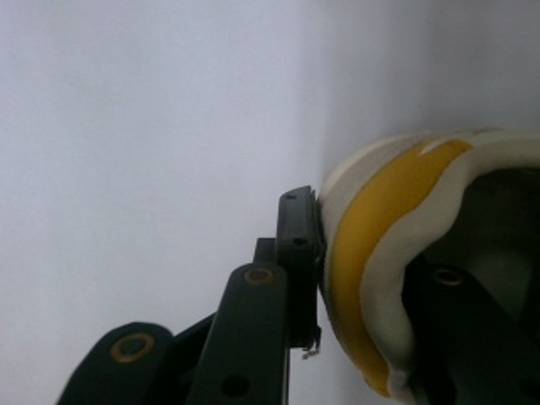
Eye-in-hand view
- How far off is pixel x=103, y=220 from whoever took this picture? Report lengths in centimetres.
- Approximately 13.8 cm.
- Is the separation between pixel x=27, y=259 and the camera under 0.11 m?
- no
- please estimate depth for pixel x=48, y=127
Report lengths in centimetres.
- Estimated at 13.5 cm.
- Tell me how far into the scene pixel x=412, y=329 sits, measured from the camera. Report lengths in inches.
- Maybe 2.6 in.
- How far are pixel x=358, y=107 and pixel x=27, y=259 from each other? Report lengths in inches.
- Approximately 5.3 in.
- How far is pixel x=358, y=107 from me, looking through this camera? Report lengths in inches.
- It's roughly 4.7 in from the lens.
